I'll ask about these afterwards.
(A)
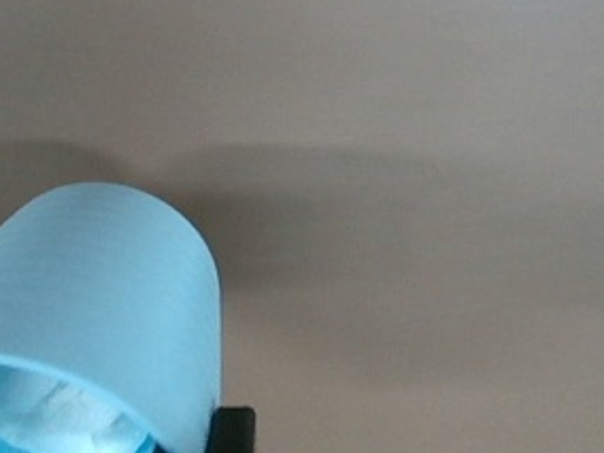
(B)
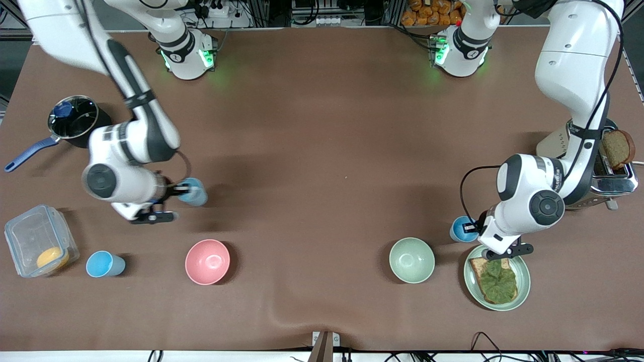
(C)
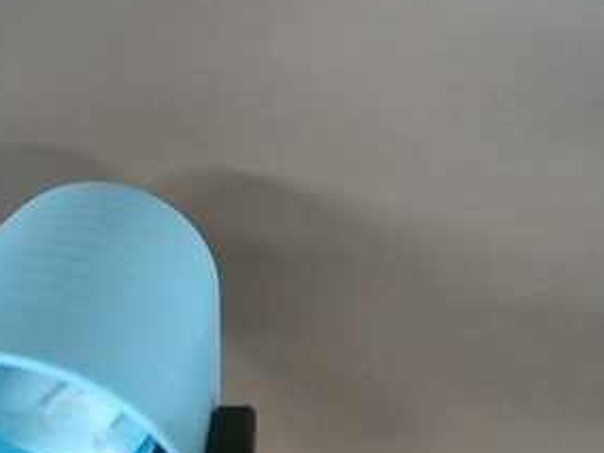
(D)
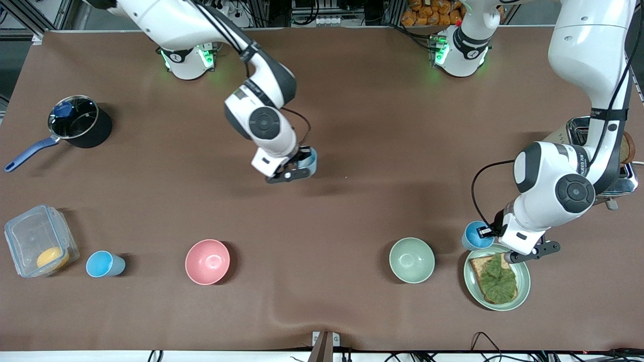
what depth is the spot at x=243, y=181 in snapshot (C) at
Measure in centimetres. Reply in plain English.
Roughly 23.5 cm from the viewpoint.
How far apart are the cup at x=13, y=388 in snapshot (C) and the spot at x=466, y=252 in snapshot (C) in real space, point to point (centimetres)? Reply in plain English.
It comes to 12.7 cm.
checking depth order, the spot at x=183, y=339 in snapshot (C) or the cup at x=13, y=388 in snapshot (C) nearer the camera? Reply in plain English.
The spot at x=183, y=339 in snapshot (C), it seems.
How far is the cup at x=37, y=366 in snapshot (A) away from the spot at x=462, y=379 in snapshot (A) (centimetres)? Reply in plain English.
Just about 17.6 cm.
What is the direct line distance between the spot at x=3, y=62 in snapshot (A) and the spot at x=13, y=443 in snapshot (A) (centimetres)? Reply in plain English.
About 10.3 cm apart.
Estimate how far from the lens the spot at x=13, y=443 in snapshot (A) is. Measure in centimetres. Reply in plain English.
It's roughly 20.1 cm from the lens.
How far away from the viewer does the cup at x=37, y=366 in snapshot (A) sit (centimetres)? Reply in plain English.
I'd estimate 13.1 cm.
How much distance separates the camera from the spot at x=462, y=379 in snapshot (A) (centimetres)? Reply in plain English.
Maybe 27.7 cm.
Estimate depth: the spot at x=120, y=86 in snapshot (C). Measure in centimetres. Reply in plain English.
Depth: 22.6 cm.
